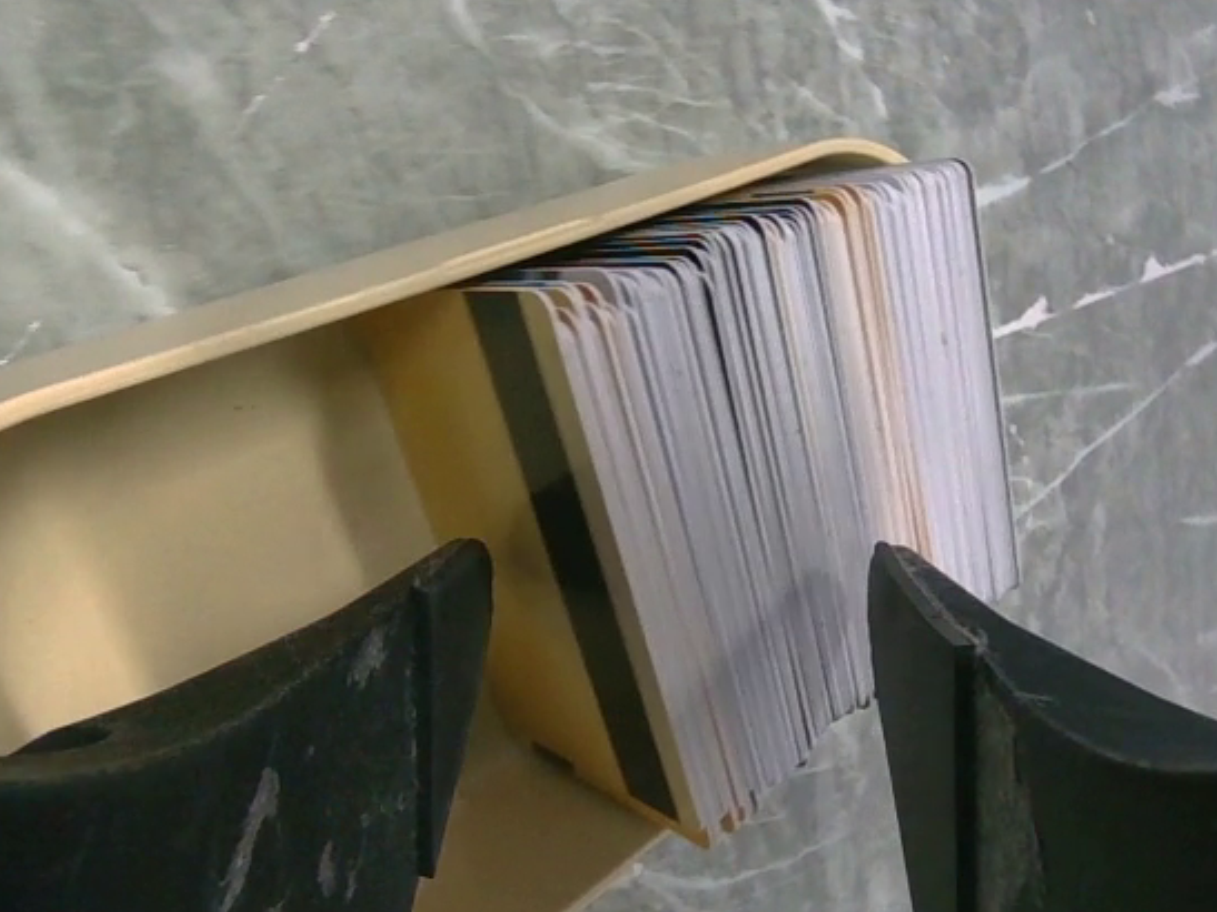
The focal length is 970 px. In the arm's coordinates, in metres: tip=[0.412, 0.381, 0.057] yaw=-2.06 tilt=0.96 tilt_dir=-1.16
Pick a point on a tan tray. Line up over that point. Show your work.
Tan tray: pixel (136, 503)
Spot straight below the gripper: (676, 563)
Gap right in the picture: about -0.064 m
Gap up in the picture: about 0.012 m
Picture right, in the arm's axes = (cos(yaw), sin(yaw)) = (cos(-2.06), sin(-2.06)) = (-0.470, -0.883)
Picture up, in the arm's axes = (-sin(yaw), cos(yaw)) = (0.883, -0.470)
Move = gap right * picture right + gap up * picture up = -0.064 * (-0.470, -0.883) + 0.012 * (0.883, -0.470) = (0.041, 0.051) m
Target = tip + move = (0.412, 0.381) + (0.041, 0.051) = (0.453, 0.432) m
Distance to move = sqrt(0.041^2 + 0.051^2) = 0.065 m
Lined up before the move (within 0.02 m)? 0.065 >= 0.02, so no
